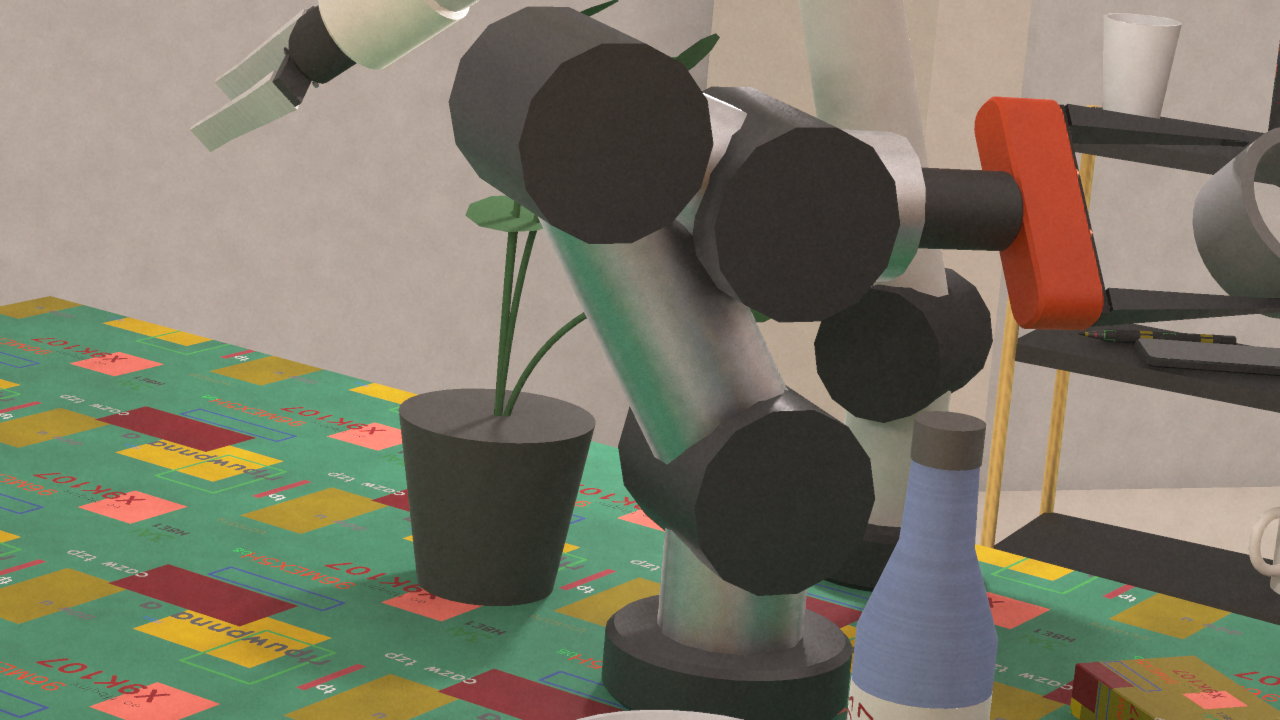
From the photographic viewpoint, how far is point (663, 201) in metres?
1.511

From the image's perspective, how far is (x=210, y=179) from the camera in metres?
4.501

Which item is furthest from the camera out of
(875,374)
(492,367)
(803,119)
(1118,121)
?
(492,367)

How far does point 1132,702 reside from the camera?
161.0 cm

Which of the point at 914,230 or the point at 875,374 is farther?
the point at 875,374

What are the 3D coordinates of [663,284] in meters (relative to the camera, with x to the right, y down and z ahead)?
(0.011, -0.036, 1.541)

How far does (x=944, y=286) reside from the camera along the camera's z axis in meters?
1.831

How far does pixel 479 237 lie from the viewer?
15.243ft

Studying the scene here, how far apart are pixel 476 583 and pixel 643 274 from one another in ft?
0.941

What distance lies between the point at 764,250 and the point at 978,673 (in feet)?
0.914

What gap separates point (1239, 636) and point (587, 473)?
0.437 m

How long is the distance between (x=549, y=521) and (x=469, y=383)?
2.955 meters

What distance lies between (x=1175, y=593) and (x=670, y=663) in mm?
1194

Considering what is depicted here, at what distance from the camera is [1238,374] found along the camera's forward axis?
8.810ft

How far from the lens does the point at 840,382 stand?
1.824m

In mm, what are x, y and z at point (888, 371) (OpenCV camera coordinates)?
(141, 7, 1809)

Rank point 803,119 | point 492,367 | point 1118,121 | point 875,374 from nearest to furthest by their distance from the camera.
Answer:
point 803,119 < point 1118,121 < point 875,374 < point 492,367

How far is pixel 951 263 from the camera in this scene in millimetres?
4551

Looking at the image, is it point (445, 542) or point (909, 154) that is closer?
point (909, 154)

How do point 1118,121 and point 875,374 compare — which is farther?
point 875,374

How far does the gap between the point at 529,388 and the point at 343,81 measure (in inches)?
21.59

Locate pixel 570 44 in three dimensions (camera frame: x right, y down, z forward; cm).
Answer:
(-3.3, -14.8, 149.4)

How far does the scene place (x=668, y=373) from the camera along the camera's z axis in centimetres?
156.1
